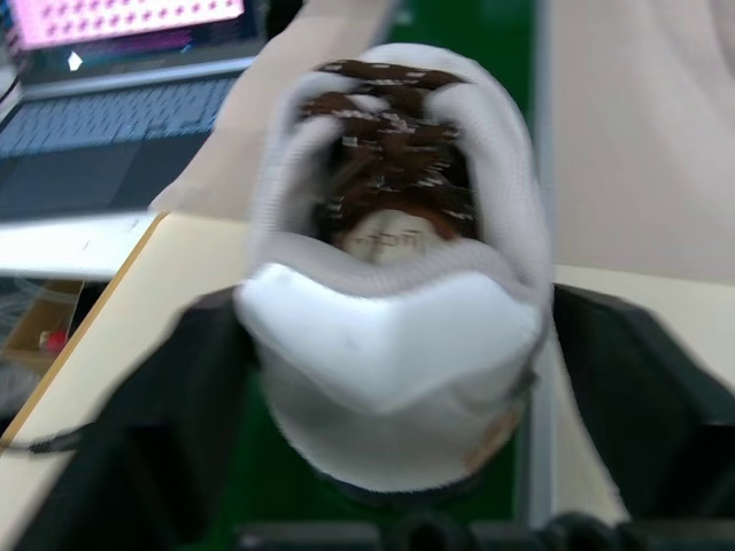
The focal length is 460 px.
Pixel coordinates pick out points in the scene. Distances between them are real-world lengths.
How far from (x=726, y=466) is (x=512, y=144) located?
65 mm

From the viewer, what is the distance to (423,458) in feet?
0.298

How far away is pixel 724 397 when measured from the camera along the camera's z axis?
6.3 cm

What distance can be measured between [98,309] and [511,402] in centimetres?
22.2

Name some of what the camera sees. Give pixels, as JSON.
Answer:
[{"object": "sneaker", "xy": [397, 263]}]

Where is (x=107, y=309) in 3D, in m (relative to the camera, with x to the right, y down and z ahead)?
(-0.134, 0.016, 0.231)

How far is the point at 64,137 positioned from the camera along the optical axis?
1.567 ft

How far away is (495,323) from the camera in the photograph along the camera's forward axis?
7.3 centimetres

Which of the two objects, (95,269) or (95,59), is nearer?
(95,269)

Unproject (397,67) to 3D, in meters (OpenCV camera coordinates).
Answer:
(0.007, -0.047, 0.101)

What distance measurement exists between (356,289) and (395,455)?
1.51 inches

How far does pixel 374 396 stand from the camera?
7.2 cm

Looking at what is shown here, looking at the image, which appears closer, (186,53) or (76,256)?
(76,256)

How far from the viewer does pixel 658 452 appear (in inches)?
2.68

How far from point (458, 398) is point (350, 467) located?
0.033 meters

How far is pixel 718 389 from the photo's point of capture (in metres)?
0.064

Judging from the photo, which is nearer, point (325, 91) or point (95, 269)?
point (325, 91)

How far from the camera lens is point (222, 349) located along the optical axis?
73 millimetres
